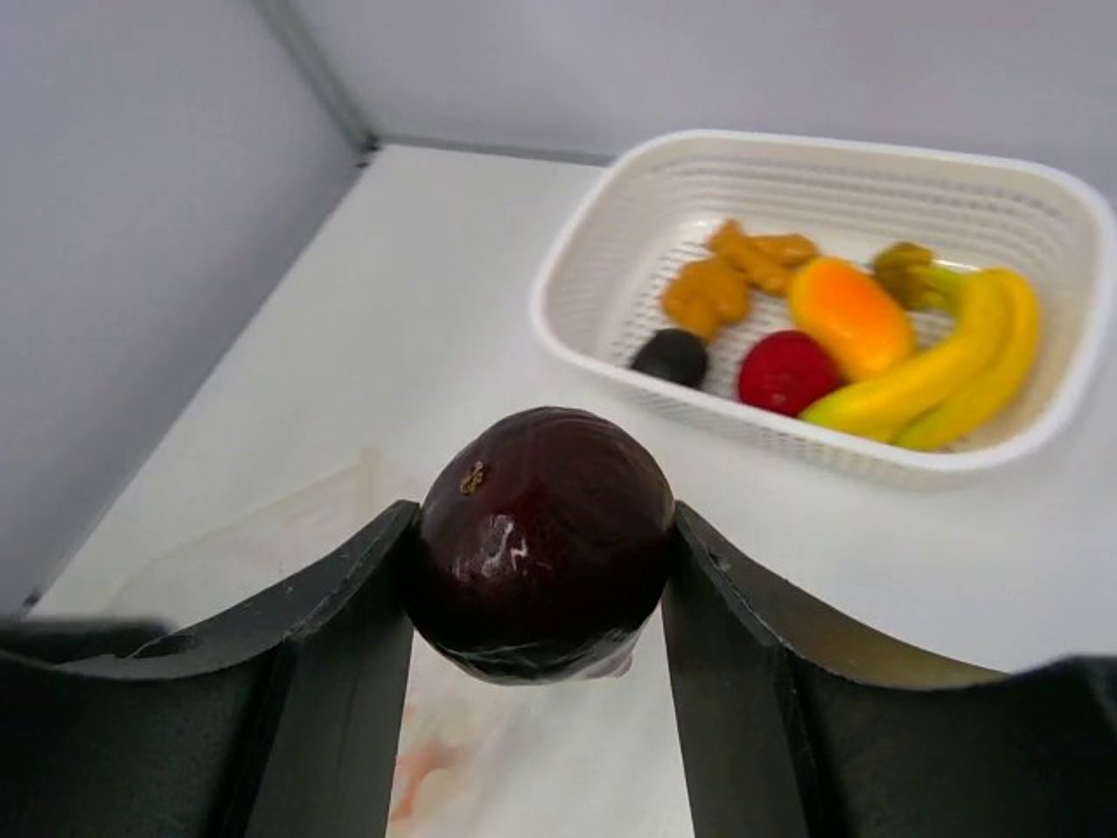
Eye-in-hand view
Prompt: With the least rotation, the arm should get the banana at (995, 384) off the edge of the image. Should the camera yaw left or right?
[A] right
[B] left
Response: B

Prompt: With scissors working down from the picture's top, which of the banana or the wrinkled red fruit at (536, 568) do they reach first?
[A] the wrinkled red fruit
[B] the banana
Response: B

Prompt: Suppose the image is mirrored so that its left and right trade places. Is the banana then on the right or left side?
[A] right
[B] left
Response: B

Prompt: Does `assert z(the banana) >= z(the wrinkled red fruit at (536, 568))` pass, with z the distance along the camera's optical axis?
[A] no
[B] yes
Response: B

